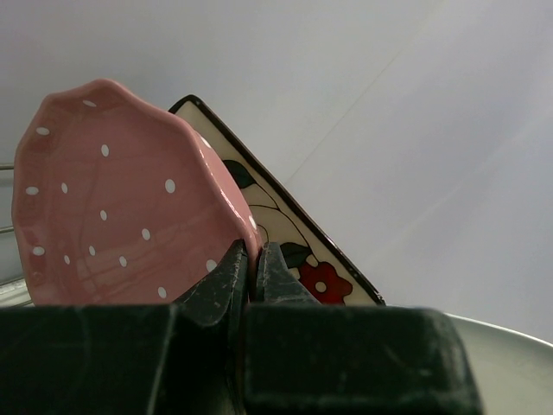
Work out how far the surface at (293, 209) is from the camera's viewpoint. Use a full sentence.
Along the camera's viewing axis, the surface at (293, 209) is 21.9 cm out.

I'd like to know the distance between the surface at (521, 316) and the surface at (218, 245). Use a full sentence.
A straight line from the surface at (521, 316) to the surface at (218, 245) would be 66.8 cm long.

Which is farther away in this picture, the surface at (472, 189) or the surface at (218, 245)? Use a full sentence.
Comparing the surface at (218, 245) and the surface at (472, 189), the more distant object is the surface at (472, 189).

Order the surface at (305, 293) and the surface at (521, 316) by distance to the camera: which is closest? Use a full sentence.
The surface at (305, 293) and the surface at (521, 316) differ in depth, and the closer of them is the surface at (305, 293).

